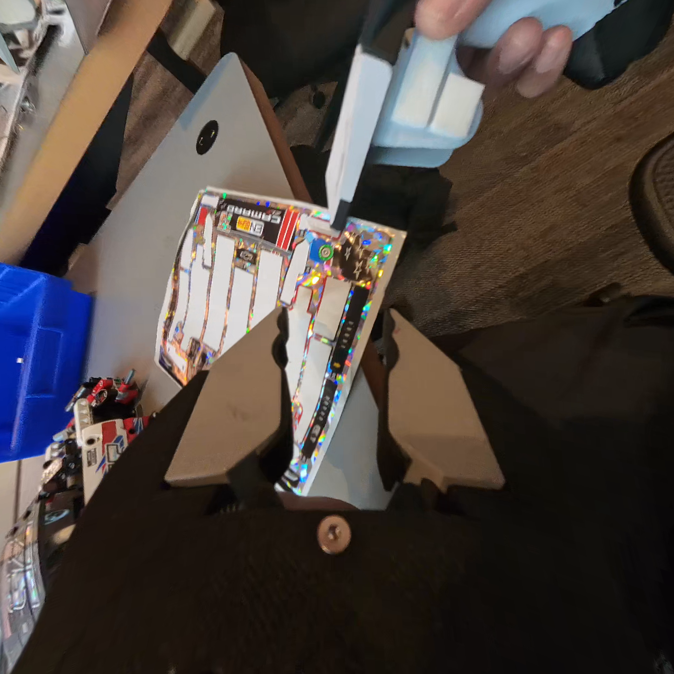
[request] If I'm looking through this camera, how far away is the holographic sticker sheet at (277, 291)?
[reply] ~6.9 in.
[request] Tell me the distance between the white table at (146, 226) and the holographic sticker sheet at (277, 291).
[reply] ~9.9 in.
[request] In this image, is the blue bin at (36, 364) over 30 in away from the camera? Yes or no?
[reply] No.
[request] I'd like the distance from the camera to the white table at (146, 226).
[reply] ~12.7 in.
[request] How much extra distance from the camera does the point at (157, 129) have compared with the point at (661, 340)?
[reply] ~64.1 in.
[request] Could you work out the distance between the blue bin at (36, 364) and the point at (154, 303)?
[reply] ~6.4 in.
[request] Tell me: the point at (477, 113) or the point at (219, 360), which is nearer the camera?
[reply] The point at (219, 360).
